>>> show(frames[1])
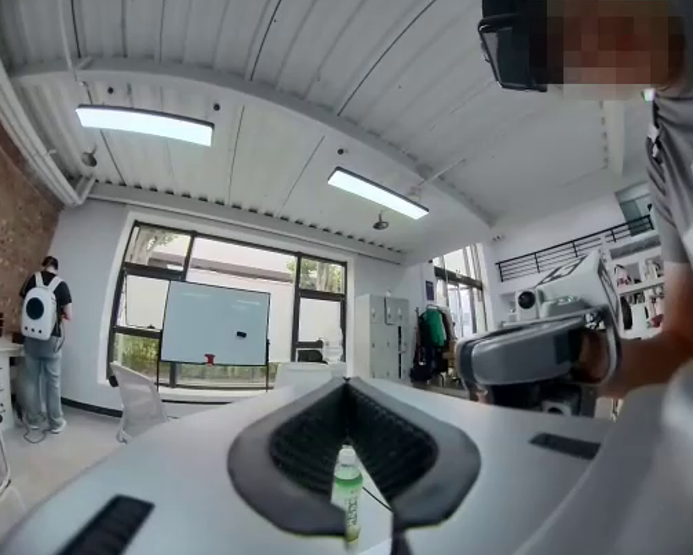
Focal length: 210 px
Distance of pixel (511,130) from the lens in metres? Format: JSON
{"estimate_m": 1.37}
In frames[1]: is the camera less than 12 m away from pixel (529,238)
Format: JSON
{"estimate": true}
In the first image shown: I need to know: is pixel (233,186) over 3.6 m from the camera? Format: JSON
{"estimate": false}
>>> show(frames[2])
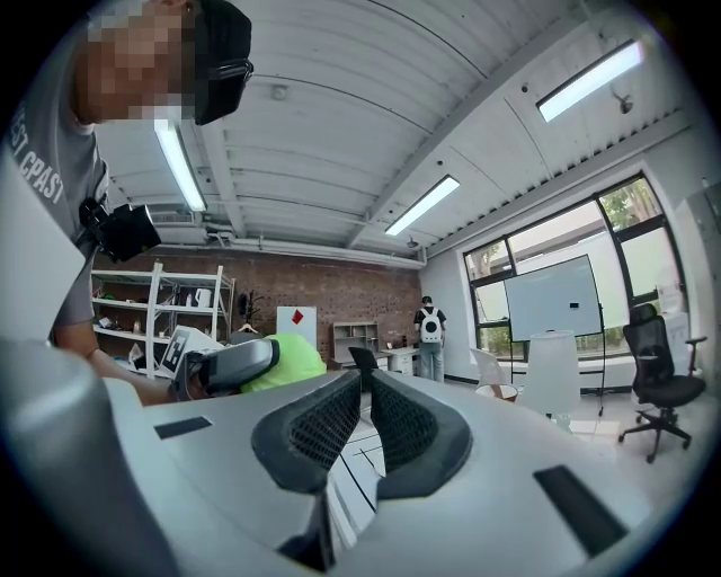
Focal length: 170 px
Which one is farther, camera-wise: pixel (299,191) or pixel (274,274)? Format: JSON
{"estimate": "pixel (274,274)"}
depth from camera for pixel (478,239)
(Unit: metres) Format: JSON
{"estimate_m": 2.72}
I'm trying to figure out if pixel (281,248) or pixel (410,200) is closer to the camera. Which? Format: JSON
{"estimate": "pixel (410,200)"}
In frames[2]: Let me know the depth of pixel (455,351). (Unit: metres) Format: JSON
{"estimate_m": 3.08}
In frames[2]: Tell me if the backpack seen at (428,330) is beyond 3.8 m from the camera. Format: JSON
{"estimate": false}
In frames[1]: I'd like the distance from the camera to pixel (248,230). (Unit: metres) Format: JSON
{"estimate_m": 2.84}
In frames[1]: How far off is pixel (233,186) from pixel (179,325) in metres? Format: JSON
{"estimate_m": 1.74}
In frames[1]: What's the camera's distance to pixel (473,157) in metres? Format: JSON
{"estimate_m": 1.78}
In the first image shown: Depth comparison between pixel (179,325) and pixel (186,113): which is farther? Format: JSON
{"estimate": "pixel (179,325)"}
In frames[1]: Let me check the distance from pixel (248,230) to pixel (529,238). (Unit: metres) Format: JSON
{"estimate_m": 8.80}
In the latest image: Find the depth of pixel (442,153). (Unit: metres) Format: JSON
{"estimate_m": 1.25}
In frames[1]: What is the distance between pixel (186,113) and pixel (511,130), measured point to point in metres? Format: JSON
{"estimate_m": 2.85}
